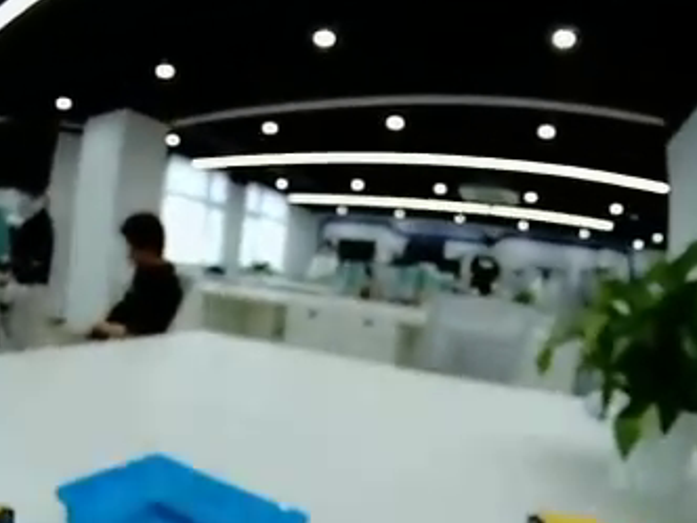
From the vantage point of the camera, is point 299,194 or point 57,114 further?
point 299,194

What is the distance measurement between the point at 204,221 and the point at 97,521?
5082 millimetres

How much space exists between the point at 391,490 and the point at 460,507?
0.280 feet

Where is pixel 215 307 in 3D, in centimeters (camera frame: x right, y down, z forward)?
(-112.1, 38.8, 362.7)

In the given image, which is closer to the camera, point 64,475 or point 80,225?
point 64,475

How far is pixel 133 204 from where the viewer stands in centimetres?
375.2

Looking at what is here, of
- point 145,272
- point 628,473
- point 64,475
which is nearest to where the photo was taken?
point 64,475

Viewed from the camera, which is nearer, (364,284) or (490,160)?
(490,160)

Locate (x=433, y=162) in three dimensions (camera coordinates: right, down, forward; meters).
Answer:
(0.950, -1.076, 4.749)

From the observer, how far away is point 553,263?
4764 mm

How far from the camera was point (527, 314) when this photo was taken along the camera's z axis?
61.86 inches

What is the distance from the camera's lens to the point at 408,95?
3569 mm

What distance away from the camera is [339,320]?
2849mm

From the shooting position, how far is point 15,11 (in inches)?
69.30

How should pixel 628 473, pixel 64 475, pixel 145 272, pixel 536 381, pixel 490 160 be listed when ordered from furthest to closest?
pixel 490 160 → pixel 145 272 → pixel 536 381 → pixel 628 473 → pixel 64 475

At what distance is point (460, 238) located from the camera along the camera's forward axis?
16.805 feet

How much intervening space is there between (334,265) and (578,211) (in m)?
3.021

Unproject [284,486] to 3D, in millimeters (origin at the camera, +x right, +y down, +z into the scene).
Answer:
(-64, 249, 447)

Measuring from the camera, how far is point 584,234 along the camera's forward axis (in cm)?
476.3

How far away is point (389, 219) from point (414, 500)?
4.978 metres

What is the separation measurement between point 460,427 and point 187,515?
0.526 meters

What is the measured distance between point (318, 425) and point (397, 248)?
4603 mm

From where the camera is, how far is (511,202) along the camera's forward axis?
4891mm
